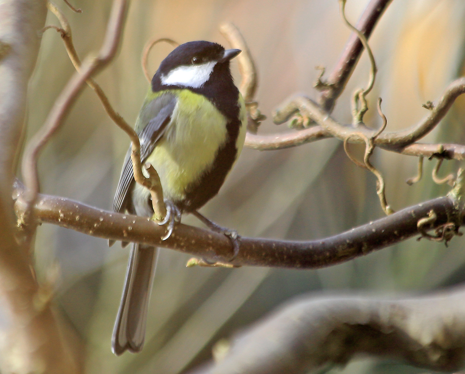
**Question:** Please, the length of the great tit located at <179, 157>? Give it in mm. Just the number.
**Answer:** 132

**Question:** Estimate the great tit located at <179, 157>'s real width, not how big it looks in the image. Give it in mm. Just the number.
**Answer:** 41

